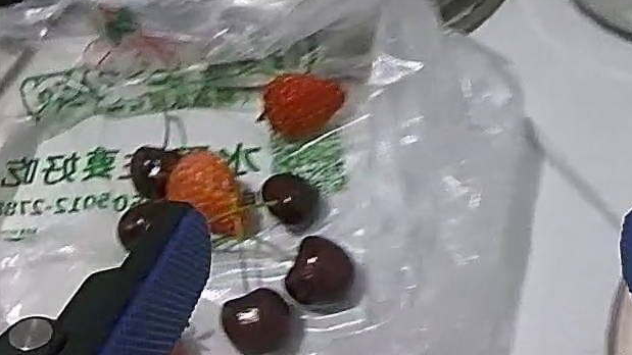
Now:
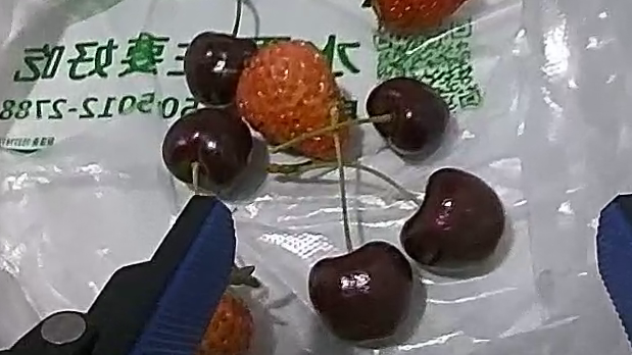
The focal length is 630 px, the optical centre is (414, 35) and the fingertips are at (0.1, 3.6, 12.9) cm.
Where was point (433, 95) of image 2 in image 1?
[308, 185]
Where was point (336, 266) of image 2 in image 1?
[236, 305]
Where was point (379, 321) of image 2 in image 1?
[266, 342]
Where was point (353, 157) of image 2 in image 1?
[253, 232]
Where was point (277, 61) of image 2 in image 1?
[192, 167]
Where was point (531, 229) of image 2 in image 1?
[373, 276]
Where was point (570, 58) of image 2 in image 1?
[393, 152]
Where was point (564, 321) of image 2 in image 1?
[399, 340]
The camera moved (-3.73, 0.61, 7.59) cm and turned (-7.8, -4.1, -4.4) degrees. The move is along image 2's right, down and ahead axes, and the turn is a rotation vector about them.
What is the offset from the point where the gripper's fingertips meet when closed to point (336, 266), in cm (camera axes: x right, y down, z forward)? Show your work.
Same point in image 1: (236, 305)
Lens distortion: too large to triangulate
Depth by eye ≈ 15.5 cm
Right of the camera ≈ -2.0 cm
Down from the camera ≈ 6.0 cm
From the fingertips = (right, down, depth) − fingertips = (-2.0, 6.0, 15.5) − (0.1, 3.6, 12.9) = (-2.1, 2.4, 2.6) cm
If I closed now, would that point be between the fingertips? no
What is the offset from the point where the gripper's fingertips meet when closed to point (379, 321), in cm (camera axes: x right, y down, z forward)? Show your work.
Same point in image 1: (266, 342)
Lens distortion: too large to triangulate
Depth by eye ≈ 15.0 cm
Right of the camera ≈ -0.9 cm
Down from the camera ≈ 7.4 cm
From the fingertips = (right, down, depth) − fingertips = (-0.9, 7.4, 15.0) − (0.1, 3.6, 12.9) = (-1.0, 3.8, 2.1) cm
If I closed now, would that point be between the fingertips? no
